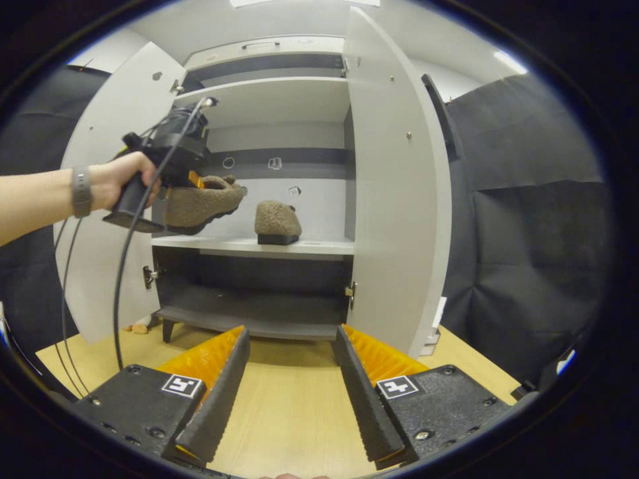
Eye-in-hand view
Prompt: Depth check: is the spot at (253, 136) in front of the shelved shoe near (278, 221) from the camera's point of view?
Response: no

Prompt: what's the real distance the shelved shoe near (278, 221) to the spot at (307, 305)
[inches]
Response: ~11.5in

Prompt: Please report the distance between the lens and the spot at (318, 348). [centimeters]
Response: ~49.0cm

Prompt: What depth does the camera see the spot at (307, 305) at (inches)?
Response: ~20.7in

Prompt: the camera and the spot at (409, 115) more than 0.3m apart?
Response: no

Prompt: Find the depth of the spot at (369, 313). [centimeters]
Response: ~27.9cm

